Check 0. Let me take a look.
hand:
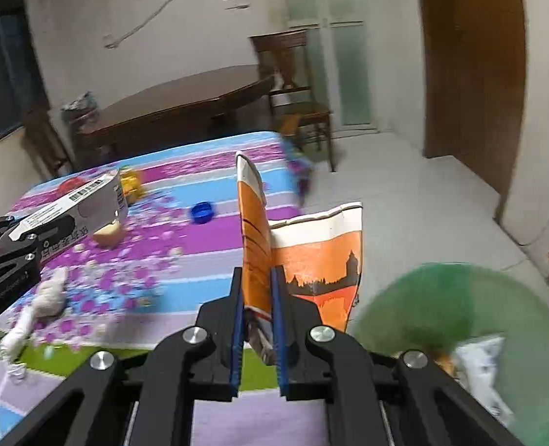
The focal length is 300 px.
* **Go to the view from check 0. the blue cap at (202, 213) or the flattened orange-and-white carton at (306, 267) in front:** the flattened orange-and-white carton
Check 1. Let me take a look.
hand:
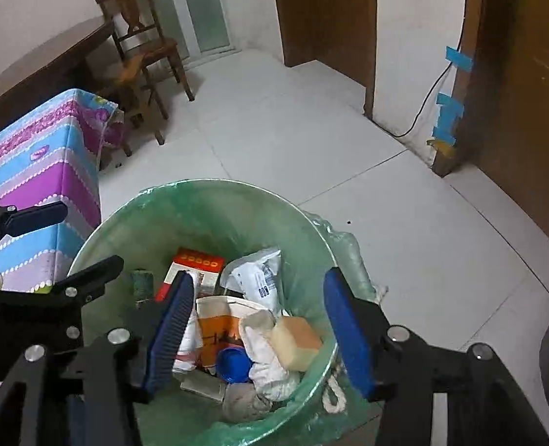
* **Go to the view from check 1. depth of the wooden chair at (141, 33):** 1.619 meters
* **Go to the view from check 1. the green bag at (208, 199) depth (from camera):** 0.286 meters
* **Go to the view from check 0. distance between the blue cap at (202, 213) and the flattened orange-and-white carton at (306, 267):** 0.300 meters
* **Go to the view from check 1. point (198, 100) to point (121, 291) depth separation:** 1.416 meters
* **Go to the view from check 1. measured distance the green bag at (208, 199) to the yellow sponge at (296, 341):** 0.155 meters
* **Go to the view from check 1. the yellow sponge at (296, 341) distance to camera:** 0.237 meters
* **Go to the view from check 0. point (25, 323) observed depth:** 0.264 meters
